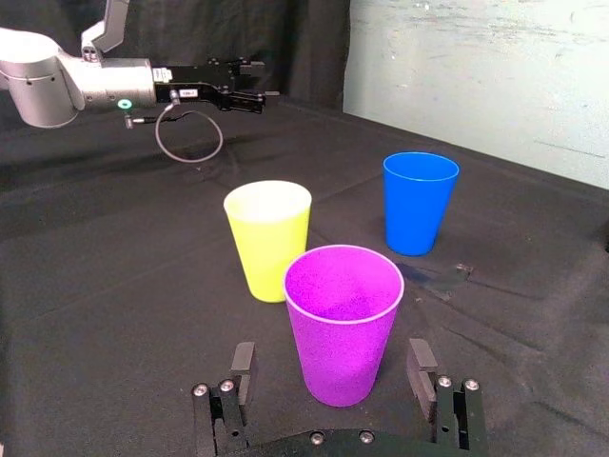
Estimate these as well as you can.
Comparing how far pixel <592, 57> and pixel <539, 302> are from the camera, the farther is pixel <592, 57>.
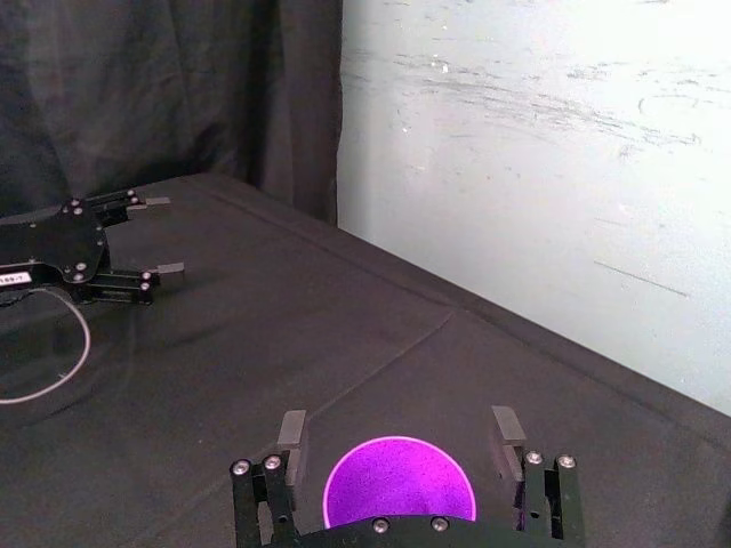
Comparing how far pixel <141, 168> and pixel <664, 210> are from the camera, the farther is pixel <141, 168>.
